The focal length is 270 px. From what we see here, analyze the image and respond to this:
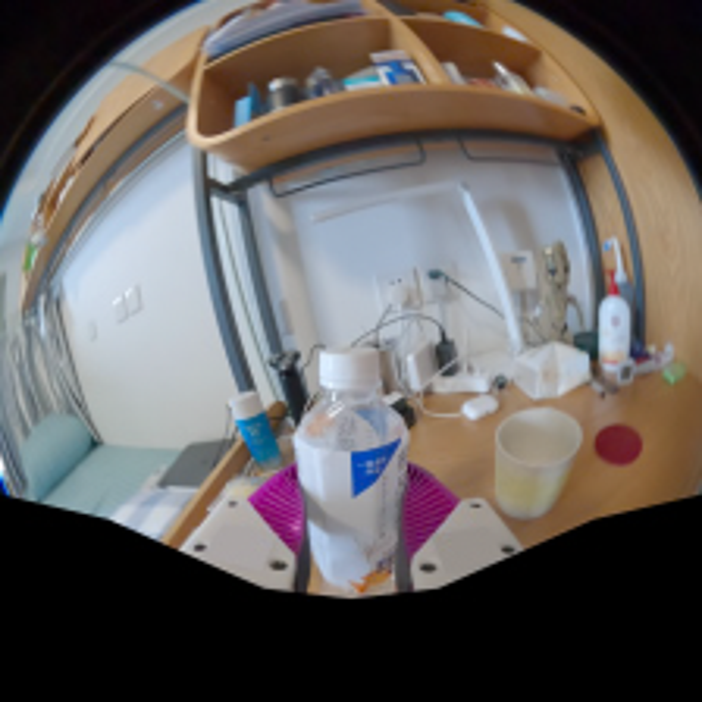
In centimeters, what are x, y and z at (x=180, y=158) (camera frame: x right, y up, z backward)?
(-54.0, 59.9, -55.2)

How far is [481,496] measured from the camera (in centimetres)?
24.4

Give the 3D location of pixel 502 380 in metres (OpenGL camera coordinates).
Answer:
(0.259, -0.054, -0.421)

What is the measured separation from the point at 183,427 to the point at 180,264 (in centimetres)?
52.3

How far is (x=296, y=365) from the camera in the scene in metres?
0.439

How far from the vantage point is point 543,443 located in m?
0.224

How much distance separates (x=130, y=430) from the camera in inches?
31.99

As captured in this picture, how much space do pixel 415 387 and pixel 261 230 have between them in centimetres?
47.7

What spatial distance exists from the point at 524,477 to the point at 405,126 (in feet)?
1.770

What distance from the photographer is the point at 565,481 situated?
164 millimetres

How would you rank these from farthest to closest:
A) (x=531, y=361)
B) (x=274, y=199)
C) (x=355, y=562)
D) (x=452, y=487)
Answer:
(x=274, y=199) > (x=531, y=361) > (x=452, y=487) > (x=355, y=562)

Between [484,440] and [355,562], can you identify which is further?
[484,440]

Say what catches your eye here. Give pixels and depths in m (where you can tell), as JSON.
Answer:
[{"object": "water bottle", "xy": [352, 465]}, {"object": "pale translucent cup", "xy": [537, 465]}, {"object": "wooden shelf", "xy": [377, 111]}, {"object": "wooden desk", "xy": [471, 449], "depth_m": 0.327}, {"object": "red coaster-like disc", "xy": [618, 446]}]

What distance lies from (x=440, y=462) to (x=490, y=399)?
0.476 feet

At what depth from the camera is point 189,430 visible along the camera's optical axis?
0.761 metres

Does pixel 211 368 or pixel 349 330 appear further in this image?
pixel 211 368

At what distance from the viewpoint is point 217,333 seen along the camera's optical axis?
669mm

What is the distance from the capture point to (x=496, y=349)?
22.88 inches
